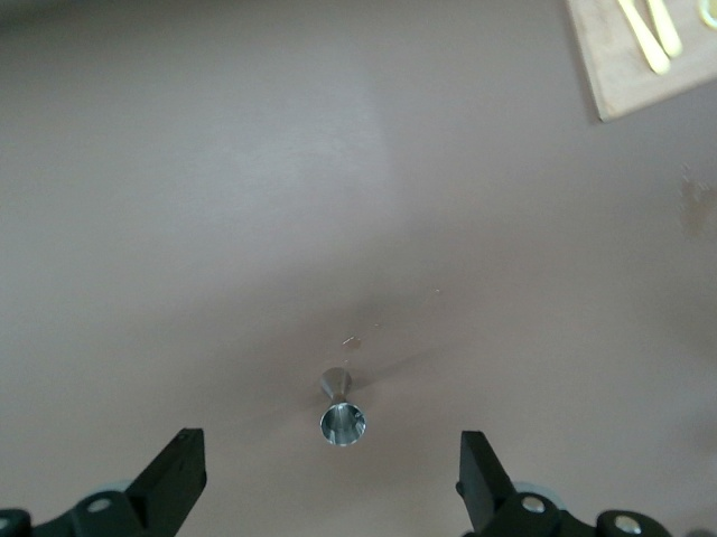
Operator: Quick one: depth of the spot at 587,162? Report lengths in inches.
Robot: I'd say 22.3 in.
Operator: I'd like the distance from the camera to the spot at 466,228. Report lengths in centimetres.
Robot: Estimated at 55.8 cm.
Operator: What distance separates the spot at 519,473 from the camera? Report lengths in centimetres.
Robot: Roughly 63.1 cm.
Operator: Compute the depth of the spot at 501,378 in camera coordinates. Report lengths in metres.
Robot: Approximately 0.601 m.
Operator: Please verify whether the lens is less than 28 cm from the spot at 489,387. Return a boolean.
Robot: false
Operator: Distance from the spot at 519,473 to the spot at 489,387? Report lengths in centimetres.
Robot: I get 14.8 cm.
